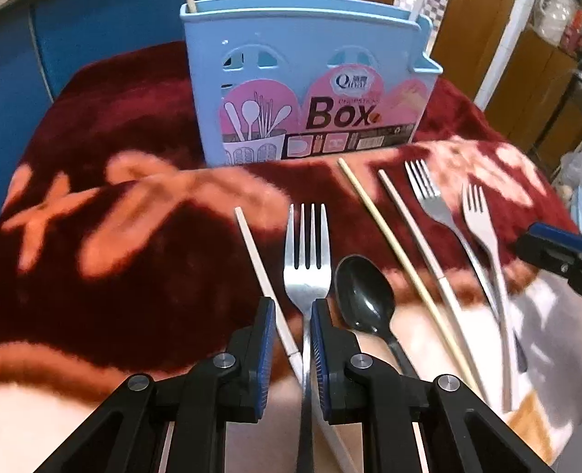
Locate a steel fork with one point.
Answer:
(307, 286)

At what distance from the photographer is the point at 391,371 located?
0.072 metres

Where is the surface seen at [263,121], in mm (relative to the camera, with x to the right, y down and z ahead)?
(-18, -73, 171)

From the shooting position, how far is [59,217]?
0.150 m

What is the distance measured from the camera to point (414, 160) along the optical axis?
213 millimetres

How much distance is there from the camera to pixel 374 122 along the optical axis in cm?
19.7

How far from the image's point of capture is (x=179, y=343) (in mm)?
121

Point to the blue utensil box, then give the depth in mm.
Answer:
(312,89), 159 mm

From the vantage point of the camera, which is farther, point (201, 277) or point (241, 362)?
point (201, 277)

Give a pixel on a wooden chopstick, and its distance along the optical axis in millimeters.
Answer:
(394, 249), 156 millimeters

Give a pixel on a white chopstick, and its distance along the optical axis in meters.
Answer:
(263,278), 0.140 meters

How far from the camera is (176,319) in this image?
0.418ft

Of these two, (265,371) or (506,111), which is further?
(506,111)

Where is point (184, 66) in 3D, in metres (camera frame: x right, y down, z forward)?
(-0.133, -0.209, 0.287)

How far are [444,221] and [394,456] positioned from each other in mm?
168

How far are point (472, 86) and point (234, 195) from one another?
1558 millimetres

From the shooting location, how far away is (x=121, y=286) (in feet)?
0.434

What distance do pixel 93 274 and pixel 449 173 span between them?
270 millimetres

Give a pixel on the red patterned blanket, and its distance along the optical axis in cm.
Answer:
[87,286], 12.9 cm

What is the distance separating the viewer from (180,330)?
4.91 inches

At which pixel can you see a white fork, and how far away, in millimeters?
(481, 226), 175 millimeters

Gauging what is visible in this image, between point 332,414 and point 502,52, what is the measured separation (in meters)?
1.610

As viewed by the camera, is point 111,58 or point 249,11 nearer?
point 249,11
